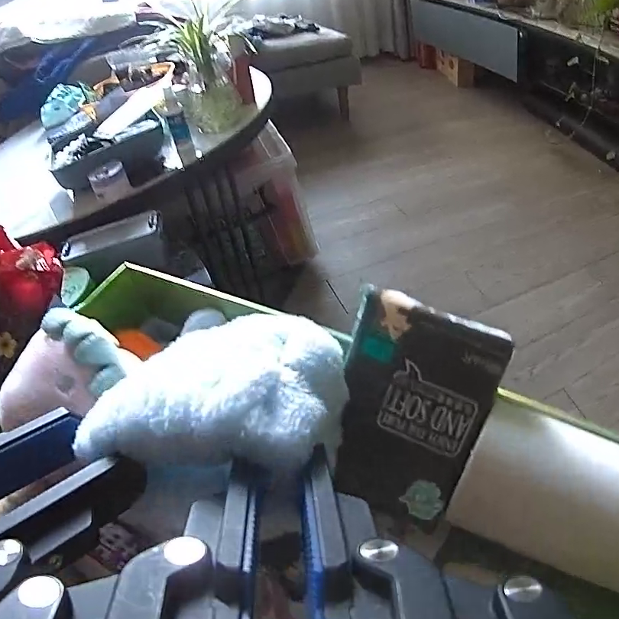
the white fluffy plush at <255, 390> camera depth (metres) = 0.11
